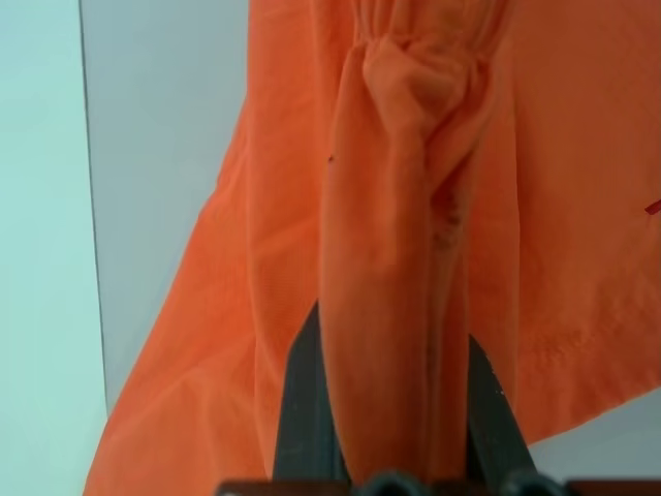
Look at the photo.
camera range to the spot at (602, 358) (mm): 127
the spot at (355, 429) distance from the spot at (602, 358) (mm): 104
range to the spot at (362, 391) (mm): 63
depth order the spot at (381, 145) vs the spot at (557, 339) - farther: spot at (557, 339)
